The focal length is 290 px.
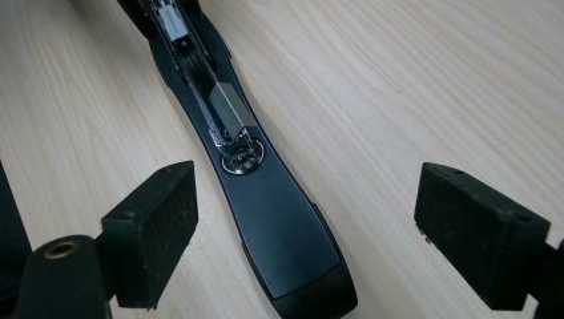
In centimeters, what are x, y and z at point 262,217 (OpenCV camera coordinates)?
(-1.1, 3.4, 17.1)

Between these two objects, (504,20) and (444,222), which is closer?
(444,222)

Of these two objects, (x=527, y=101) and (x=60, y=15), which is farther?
(x=60, y=15)

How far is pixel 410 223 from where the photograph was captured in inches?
7.08

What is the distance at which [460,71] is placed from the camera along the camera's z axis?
0.687 ft

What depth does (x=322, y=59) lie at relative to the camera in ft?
0.72

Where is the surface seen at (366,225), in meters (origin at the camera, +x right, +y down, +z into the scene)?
(0.053, 0.042, 0.181)

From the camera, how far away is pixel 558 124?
19.2 centimetres

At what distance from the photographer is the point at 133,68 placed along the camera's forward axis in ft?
0.76

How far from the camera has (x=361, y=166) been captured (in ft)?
0.63

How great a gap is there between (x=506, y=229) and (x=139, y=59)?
10.06 inches

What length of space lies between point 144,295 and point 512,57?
26.9 centimetres

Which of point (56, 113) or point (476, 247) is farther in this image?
point (56, 113)

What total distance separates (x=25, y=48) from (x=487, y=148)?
1.211 ft

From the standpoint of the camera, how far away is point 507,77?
8.08 inches

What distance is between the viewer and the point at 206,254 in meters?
0.18

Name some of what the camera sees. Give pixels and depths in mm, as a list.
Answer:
- metal staple channel [226, 110]: 166 mm

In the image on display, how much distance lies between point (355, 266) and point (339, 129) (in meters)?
0.09
